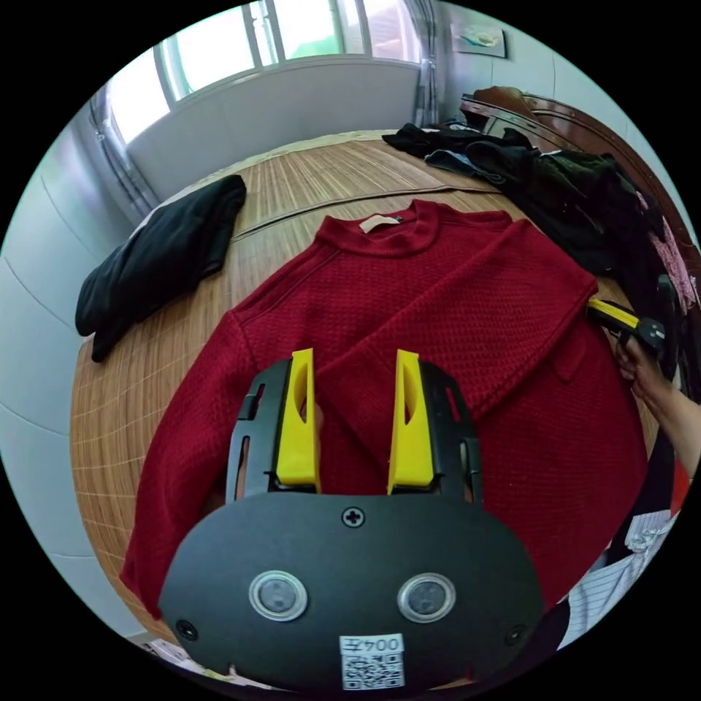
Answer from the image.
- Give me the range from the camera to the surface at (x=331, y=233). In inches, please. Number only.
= 9.8
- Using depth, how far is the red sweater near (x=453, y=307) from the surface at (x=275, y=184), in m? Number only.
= 0.550
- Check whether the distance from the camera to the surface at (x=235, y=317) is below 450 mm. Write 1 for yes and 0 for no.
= 1
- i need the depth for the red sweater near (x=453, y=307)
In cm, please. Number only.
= 20.0
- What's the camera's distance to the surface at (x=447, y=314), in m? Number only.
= 0.197
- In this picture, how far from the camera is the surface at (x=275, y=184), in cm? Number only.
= 40.6
